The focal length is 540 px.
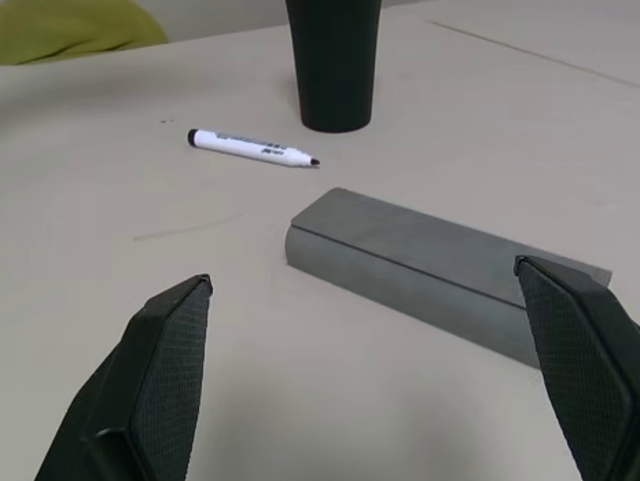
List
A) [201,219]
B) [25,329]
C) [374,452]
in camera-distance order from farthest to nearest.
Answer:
[201,219] > [25,329] > [374,452]

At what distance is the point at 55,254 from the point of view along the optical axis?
0.316 metres

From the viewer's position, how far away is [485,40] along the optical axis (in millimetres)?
645

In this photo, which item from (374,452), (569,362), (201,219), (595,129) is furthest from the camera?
(595,129)

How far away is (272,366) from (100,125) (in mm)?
310

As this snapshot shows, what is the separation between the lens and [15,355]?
254 millimetres

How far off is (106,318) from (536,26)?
65.2cm

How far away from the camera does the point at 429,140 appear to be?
0.435 metres

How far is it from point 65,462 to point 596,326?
0.087m

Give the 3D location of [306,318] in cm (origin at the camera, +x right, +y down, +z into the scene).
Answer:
(-0.7, 4.0, 27.6)

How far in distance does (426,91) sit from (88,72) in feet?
1.160

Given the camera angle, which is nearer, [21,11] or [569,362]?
[569,362]

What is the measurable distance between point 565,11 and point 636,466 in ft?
2.712

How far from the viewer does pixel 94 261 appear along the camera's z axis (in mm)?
312

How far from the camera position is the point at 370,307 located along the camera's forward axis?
283 mm

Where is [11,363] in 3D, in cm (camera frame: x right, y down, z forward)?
(-14.4, 5.8, 25.0)

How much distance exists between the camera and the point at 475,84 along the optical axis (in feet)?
1.749

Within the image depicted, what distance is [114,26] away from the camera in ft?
2.782

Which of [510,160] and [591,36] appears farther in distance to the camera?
[591,36]

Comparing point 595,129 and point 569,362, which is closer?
point 569,362

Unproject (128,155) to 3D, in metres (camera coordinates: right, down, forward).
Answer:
(-0.147, -0.065, 0.417)

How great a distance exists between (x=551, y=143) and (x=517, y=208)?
0.356ft

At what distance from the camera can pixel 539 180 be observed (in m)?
0.387
